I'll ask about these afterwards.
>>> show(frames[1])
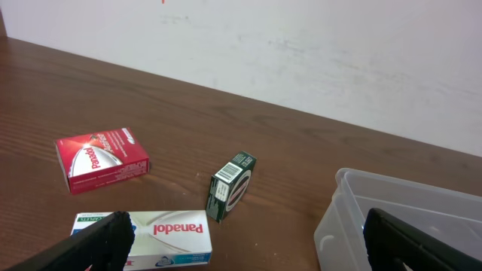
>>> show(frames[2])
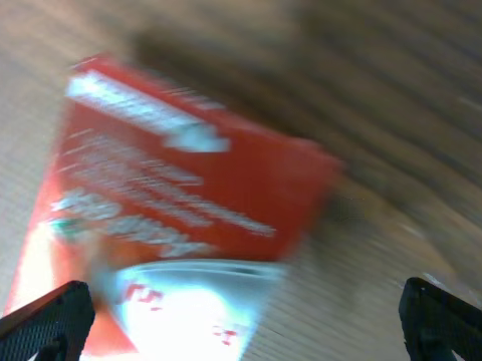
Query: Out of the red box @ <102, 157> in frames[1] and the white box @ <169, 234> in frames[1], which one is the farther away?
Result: The red box
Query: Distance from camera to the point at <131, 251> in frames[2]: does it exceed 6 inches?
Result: No
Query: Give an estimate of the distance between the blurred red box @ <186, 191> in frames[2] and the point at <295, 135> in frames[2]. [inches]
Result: 1.8 inches
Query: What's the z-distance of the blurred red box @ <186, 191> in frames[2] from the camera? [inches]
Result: 3.4 inches
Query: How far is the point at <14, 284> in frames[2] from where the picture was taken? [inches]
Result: 5.0 inches
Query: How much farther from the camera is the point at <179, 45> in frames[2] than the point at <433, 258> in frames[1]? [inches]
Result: 1.8 inches
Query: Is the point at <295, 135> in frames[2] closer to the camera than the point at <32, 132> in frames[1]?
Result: Yes
